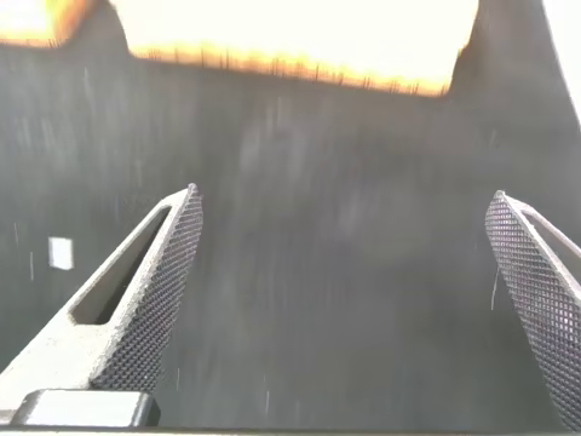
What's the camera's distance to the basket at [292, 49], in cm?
Roughly 44.4 centimetres.
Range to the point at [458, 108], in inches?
Roughly 16.8 inches.
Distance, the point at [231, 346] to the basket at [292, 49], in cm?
Roughly 32.4 centimetres.
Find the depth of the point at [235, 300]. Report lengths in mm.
Roughly 324 millimetres.
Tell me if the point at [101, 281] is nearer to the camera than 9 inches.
Yes.
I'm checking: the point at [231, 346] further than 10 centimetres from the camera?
Yes.
